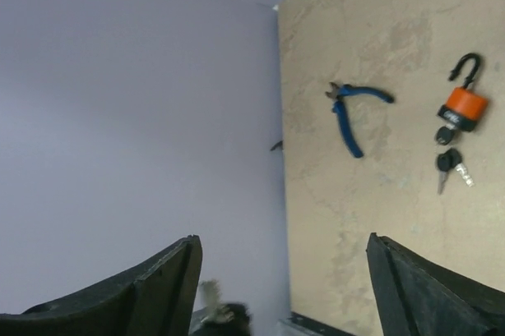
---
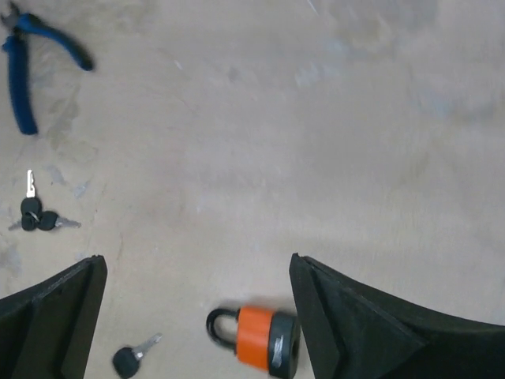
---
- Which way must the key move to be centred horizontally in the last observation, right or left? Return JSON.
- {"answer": "right"}
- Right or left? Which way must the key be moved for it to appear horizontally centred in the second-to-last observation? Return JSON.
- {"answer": "left"}
